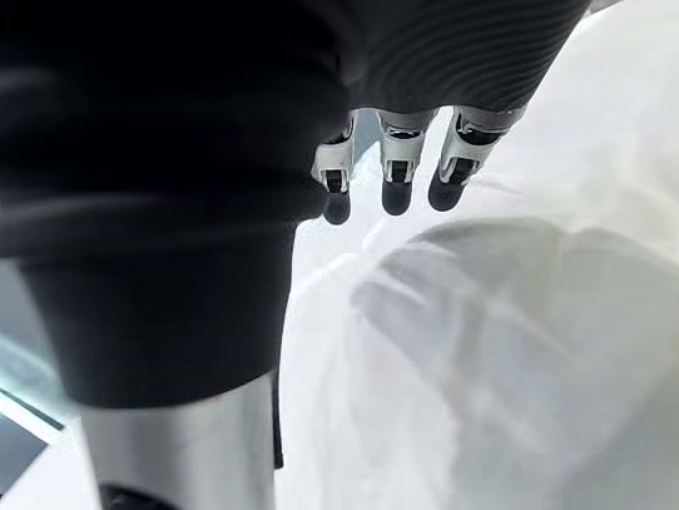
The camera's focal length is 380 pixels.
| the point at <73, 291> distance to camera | 5 cm |
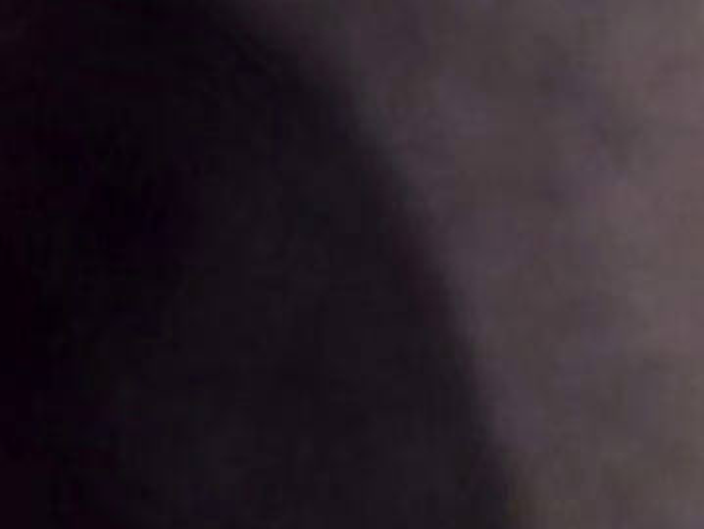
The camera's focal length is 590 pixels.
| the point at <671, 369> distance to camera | 2 cm |
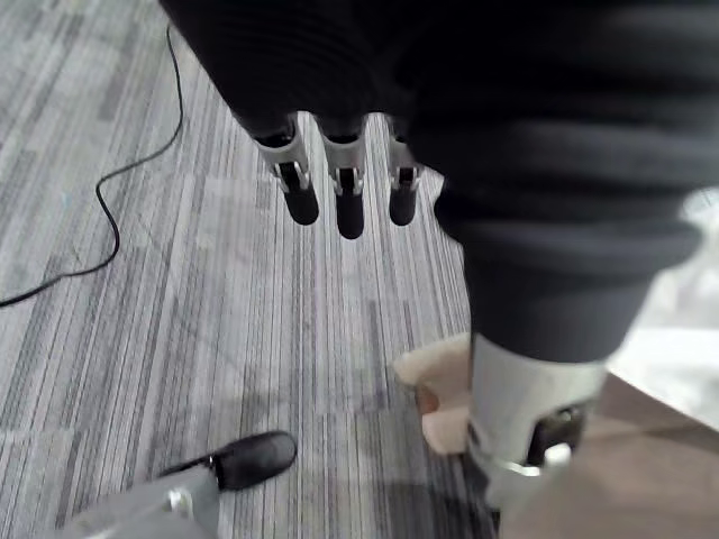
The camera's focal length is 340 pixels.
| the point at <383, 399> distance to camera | 61 cm |
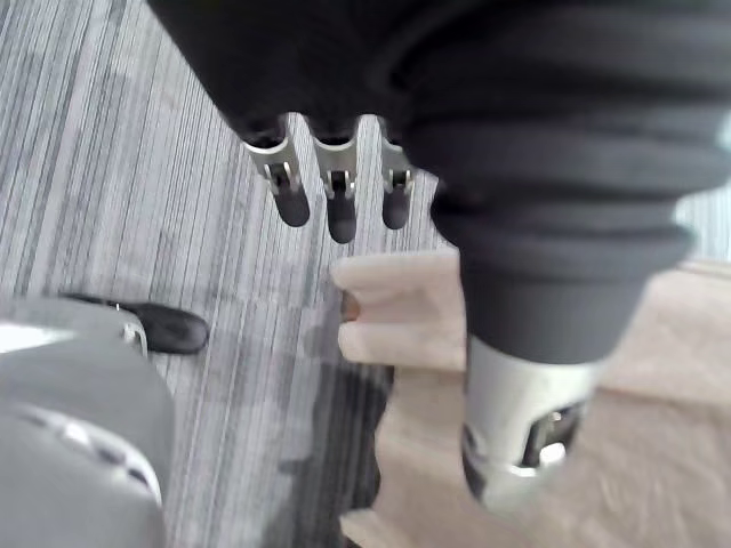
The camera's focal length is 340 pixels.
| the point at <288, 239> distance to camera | 61 cm |
